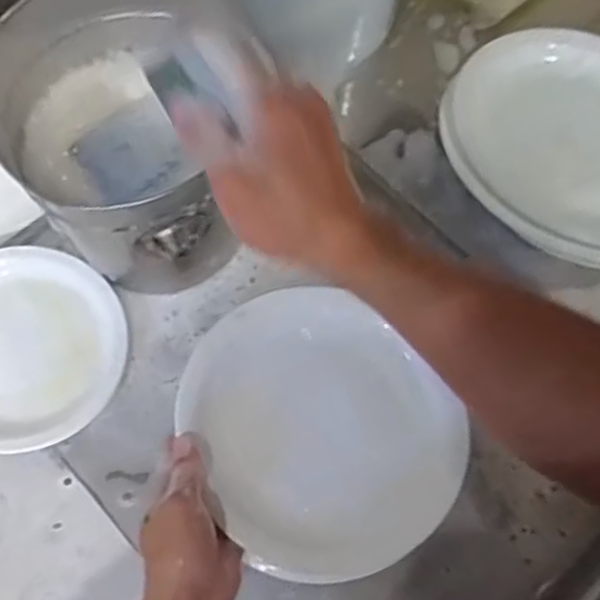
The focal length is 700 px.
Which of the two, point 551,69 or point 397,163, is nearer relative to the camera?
point 551,69

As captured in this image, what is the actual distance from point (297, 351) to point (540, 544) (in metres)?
0.253

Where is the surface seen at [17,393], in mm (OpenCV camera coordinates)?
(-241, 82, 577)

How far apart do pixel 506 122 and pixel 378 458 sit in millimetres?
285

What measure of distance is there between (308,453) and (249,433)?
0.050 m

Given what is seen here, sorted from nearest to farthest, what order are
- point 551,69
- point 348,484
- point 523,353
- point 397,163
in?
point 523,353, point 348,484, point 551,69, point 397,163

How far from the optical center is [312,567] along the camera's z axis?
50.3 centimetres

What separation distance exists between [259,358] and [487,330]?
239 mm

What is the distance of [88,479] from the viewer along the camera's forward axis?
57.2cm

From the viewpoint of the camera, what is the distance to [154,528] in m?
0.453

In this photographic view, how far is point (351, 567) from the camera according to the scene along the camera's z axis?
507 millimetres

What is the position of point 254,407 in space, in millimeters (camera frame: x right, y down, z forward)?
(-38, 89, 556)

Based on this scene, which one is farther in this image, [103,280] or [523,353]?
[103,280]

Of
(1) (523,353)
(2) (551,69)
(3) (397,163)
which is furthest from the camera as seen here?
(3) (397,163)

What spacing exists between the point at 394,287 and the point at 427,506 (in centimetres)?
22.5

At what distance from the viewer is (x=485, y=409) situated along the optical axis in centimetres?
38.6

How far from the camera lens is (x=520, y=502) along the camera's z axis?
1.924 feet

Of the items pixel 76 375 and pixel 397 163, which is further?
pixel 397 163

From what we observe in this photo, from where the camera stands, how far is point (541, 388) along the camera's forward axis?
1.193 ft

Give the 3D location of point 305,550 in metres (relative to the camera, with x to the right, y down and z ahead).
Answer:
(0.003, 0.189, 0.509)

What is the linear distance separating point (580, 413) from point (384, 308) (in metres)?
0.114

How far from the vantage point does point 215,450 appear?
0.528m

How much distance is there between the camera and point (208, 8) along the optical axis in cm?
56.2
